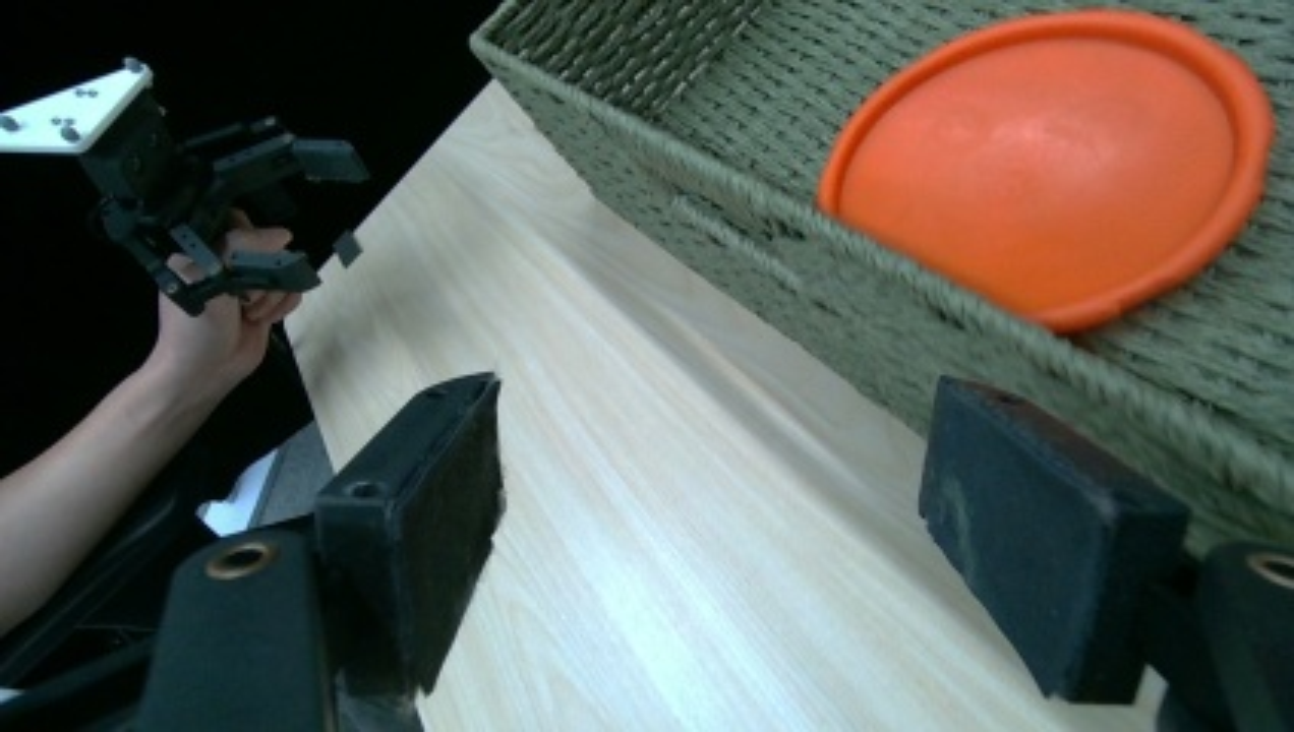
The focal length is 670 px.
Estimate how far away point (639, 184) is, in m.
0.286
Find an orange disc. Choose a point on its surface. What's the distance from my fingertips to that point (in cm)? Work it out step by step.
Where the fingertips would meet: pixel (698, 404), depth ≈ 11.2 cm
Orange disc: pixel (1048, 160), depth ≈ 25.2 cm
Forward = object depth - fingertip depth = 25.2 - 11.2 = 14.0 cm
Right of the fingertips ≈ 14.5 cm
Down from the fingertips ≈ -8.5 cm
Total distance = sqrt(forward^2 + right^2 + down^2) = sqrt(14.0^2 + 14.5^2 + (-8.5)^2) = 21.9 cm
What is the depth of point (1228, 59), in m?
0.226
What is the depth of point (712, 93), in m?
0.396
